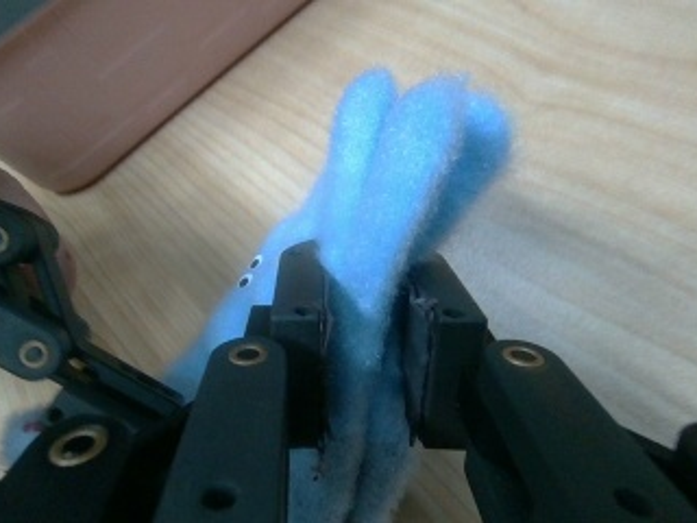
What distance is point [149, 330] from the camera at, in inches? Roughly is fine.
7 inches
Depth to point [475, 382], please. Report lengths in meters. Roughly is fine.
0.07 meters
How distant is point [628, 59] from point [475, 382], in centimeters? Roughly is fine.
16 centimeters
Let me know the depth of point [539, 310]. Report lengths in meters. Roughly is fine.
0.14 meters
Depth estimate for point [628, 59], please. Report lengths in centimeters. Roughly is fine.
17 centimeters
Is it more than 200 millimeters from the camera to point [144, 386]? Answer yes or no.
no
